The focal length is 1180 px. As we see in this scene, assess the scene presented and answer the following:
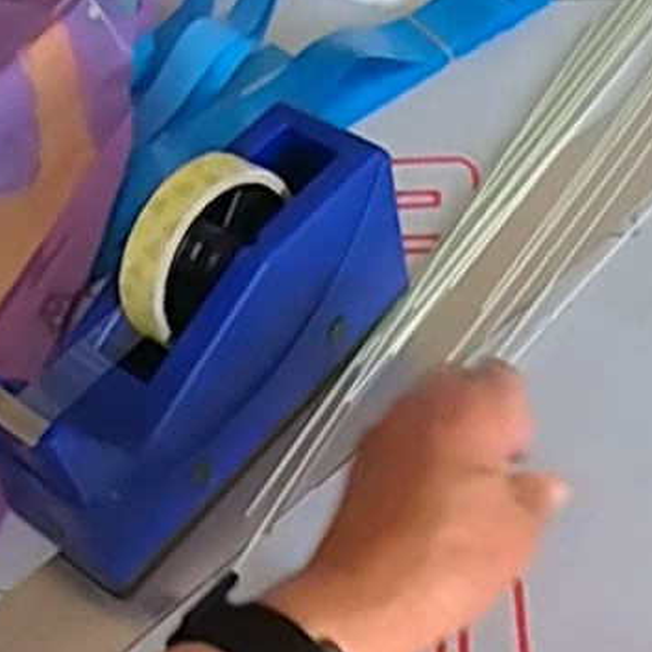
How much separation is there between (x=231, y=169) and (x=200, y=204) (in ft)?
0.085

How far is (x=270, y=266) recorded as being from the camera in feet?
1.593

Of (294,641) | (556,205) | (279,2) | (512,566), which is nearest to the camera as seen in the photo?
(294,641)

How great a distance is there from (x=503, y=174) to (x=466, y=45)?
0.343 feet

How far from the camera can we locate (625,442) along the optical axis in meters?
0.516

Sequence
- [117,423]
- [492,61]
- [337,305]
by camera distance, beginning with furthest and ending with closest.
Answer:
1. [492,61]
2. [337,305]
3. [117,423]

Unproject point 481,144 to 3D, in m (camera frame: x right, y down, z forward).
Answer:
(0.086, -0.100, 0.648)

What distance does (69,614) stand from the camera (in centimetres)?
50.6

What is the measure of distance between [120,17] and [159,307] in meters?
0.240

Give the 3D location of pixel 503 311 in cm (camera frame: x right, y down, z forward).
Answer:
(8.5, -0.7, 56.5)

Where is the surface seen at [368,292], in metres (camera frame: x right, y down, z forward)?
(0.020, -0.015, 0.546)

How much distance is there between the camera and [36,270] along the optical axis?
0.571 metres

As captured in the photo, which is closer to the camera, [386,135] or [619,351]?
[619,351]

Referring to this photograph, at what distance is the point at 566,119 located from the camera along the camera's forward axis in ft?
2.115

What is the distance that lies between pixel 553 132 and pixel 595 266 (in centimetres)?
9.8

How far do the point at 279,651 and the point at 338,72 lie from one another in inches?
15.61

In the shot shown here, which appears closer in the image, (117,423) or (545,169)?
(117,423)

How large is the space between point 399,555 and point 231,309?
14.4 cm

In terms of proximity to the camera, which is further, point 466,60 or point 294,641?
point 466,60

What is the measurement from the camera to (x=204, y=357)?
0.472 metres

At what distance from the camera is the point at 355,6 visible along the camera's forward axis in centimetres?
75.0

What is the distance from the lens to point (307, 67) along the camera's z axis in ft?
2.174

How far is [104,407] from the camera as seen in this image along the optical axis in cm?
45.7
